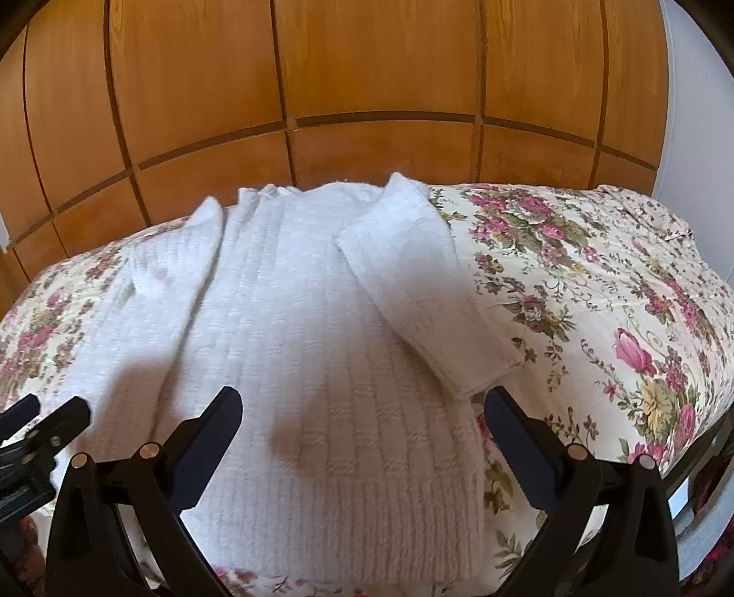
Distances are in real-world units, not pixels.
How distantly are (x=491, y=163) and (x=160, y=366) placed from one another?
26.48 inches

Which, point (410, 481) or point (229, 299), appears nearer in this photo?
point (410, 481)

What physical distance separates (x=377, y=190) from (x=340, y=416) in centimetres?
35.5

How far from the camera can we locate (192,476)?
0.062 metres

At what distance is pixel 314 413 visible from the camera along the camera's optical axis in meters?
0.182

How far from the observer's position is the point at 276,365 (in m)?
0.212

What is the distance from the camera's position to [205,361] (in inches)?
8.42

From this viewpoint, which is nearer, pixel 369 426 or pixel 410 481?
pixel 410 481

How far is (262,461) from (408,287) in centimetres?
18.3

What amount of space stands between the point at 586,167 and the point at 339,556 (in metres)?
0.880

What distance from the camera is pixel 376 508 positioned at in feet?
0.446

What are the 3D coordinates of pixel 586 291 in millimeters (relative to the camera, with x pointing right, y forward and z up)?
(256, 272, 11)

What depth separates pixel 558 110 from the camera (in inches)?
17.94

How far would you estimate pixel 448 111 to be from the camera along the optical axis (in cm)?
47.4

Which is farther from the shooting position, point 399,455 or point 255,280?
point 255,280

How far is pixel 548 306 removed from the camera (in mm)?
253

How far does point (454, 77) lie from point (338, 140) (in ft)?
0.874

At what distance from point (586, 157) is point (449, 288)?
669 millimetres

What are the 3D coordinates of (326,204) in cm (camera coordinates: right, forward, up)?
(-5.8, 41.3, 13.9)

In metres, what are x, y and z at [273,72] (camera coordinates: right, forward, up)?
(-0.166, 0.394, 0.414)

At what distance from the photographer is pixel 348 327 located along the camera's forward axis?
9.48 inches

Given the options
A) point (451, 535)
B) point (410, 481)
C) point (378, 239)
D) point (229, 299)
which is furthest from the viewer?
point (378, 239)

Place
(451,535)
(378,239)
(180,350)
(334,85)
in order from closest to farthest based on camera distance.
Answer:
1. (451,535)
2. (180,350)
3. (378,239)
4. (334,85)
